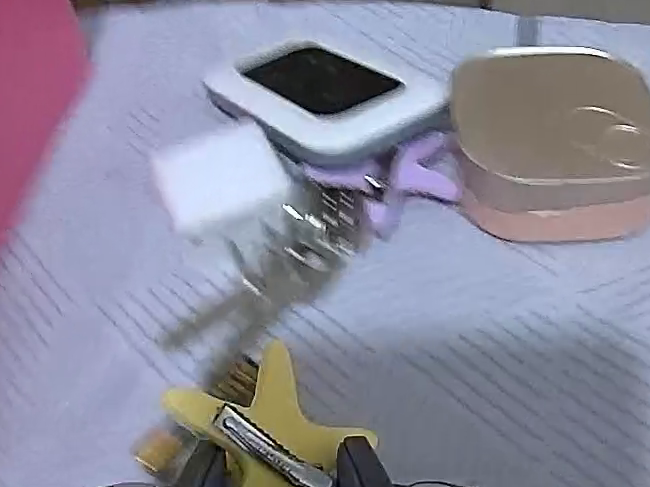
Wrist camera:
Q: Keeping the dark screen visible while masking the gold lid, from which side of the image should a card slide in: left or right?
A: Right
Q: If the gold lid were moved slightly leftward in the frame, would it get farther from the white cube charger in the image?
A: No
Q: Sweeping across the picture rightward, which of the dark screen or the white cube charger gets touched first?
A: The white cube charger
